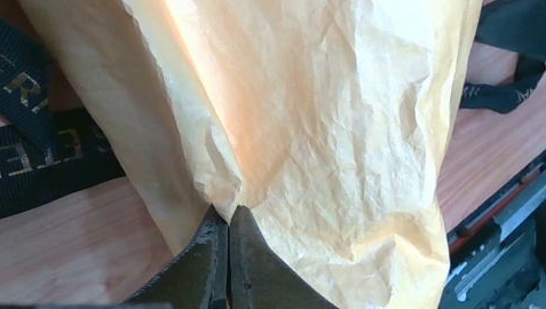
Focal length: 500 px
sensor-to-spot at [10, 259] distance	13.4 centimeters
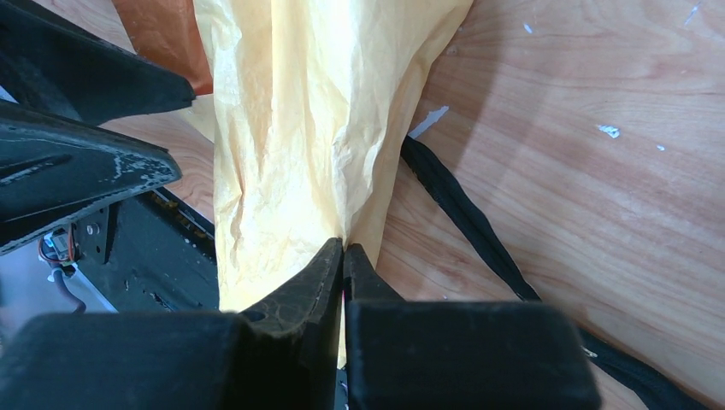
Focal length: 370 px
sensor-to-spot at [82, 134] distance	12.3 centimeters
